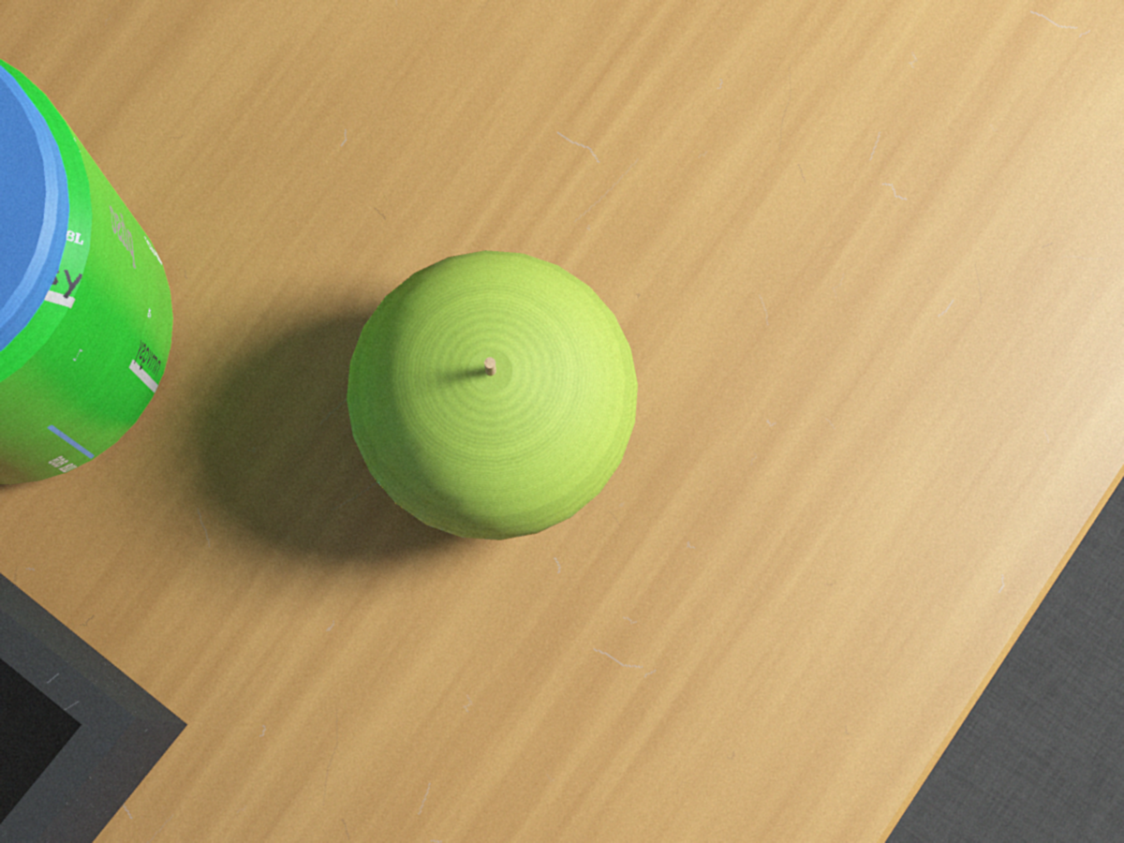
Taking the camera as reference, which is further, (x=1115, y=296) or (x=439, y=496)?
(x=1115, y=296)

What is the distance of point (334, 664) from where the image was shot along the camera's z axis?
554mm

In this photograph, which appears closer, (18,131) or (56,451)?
(18,131)

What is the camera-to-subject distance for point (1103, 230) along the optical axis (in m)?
0.575

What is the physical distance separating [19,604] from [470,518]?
0.365 ft

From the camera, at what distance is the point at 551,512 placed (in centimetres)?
51.6

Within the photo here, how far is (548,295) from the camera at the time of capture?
0.510 meters

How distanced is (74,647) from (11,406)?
0.076 m

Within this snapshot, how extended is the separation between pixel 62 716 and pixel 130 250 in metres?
0.126

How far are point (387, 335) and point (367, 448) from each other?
0.028m

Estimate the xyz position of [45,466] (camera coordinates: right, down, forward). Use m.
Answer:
(-0.130, 0.011, 0.539)

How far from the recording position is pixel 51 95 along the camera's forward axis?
22.69 inches

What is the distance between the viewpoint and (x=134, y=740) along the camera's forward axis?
495mm

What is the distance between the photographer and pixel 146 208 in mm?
572

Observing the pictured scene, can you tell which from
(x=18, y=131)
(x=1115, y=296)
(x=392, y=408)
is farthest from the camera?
(x=1115, y=296)

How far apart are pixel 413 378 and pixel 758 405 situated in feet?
0.354

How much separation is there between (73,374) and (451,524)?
0.318 feet

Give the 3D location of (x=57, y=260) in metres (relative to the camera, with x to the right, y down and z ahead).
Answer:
(-0.105, -0.033, 0.445)

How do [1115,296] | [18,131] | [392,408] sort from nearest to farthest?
[18,131] < [392,408] < [1115,296]

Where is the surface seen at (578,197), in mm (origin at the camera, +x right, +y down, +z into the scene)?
(4, -60, 574)

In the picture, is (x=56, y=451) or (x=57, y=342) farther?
(x=56, y=451)

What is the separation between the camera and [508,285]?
0.508 m

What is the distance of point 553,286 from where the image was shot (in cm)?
51.3
